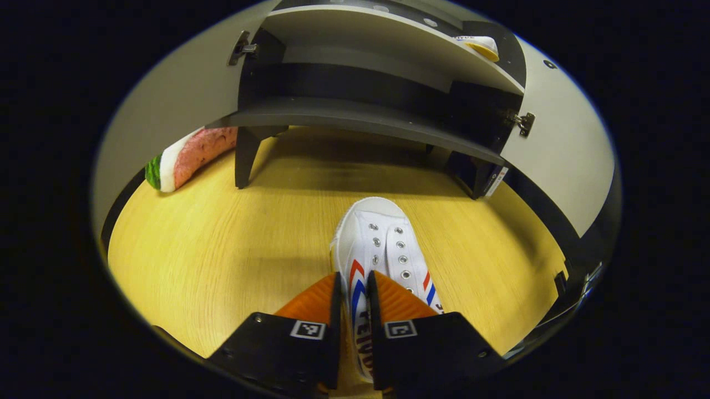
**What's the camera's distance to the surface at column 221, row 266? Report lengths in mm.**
140 millimeters

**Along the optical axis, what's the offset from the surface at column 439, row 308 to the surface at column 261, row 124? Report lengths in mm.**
44 millimeters

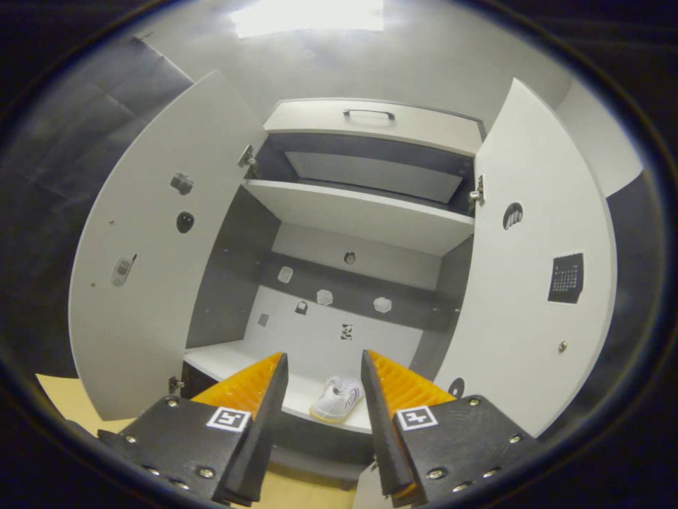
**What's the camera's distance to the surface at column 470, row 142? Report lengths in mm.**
346 millimeters

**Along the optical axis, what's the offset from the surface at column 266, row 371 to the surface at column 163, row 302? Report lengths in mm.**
188 millimeters

